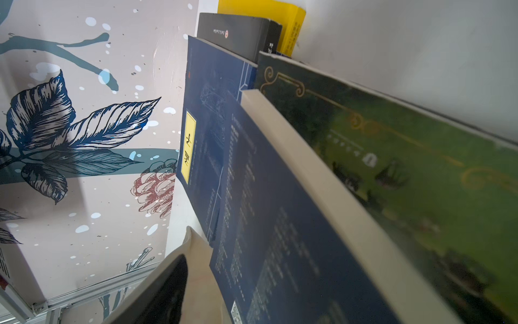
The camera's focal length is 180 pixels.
Q1. If the navy book at pixel (218, 73) stays put and the green-covered book at pixel (430, 174) is nudged so they separate, which way is the green-covered book at pixel (430, 174) nudged, right or left, as the camera sees it?
A1. right

Q2. Of the statements the green-covered book at pixel (430, 174) is nearer or the black book at pixel (245, 35) is nearer, regarding closeness to the lens, which one holds?
A2. the green-covered book is nearer

Q3. If the robot must leave behind whichever item appears nearer the top of the photo, which of the yellow book at pixel (286, 14) or the navy book at pixel (218, 73) does it take?
A3. the navy book

Q4. To bring the green-covered book at pixel (430, 174) and the gripper together by moving only the gripper, which way should it go in the camera view: right or left?
A4. right

Q5. Under the convention that brightness falls off with distance from the lens in a depth image, which object shows up more brightly, the green-covered book at pixel (430, 174) or the yellow book at pixel (286, 14)?
A5. the green-covered book

